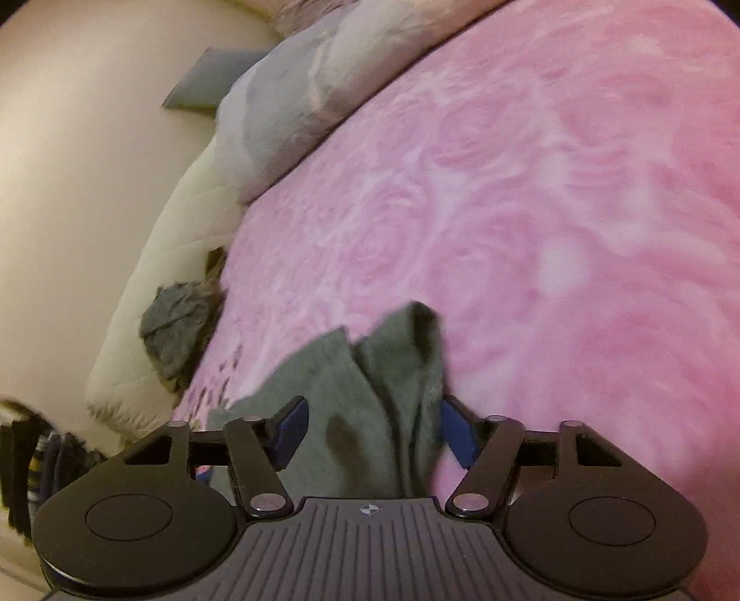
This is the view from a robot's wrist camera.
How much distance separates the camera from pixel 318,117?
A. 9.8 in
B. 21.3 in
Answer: B
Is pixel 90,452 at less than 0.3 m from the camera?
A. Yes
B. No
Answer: B
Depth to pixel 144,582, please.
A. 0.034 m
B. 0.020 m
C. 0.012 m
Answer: A
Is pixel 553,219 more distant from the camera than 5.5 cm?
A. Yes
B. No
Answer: A
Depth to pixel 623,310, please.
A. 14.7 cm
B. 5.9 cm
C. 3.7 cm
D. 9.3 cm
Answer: D
